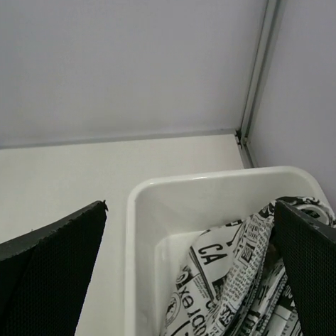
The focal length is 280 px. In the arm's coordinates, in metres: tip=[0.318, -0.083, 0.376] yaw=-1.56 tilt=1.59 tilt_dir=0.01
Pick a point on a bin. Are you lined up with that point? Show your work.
Bin: at (139, 201)
Where the gripper would land if it went straight down: (185, 324)
Error right in the image: about -0.069 m
Error up in the image: about 0.140 m
Image right, in the arm's axes = (cos(yaw), sin(yaw)) = (cos(-1.56), sin(-1.56)) = (0.011, -1.000)
Image up, in the arm's axes = (-sin(yaw), cos(yaw)) = (1.000, 0.011)
Move = error right * image right + error up * image up = -0.069 * (0.011, -1.000) + 0.140 * (1.000, 0.011) = (0.139, 0.071) m
Goal = tip + move = (0.318, -0.083) + (0.139, 0.071) = (0.457, -0.012) m
Distance to move = sqrt(0.139^2 + 0.071^2) = 0.156 m
Lined up (within 0.02 m)? 0.156 >= 0.02, so no
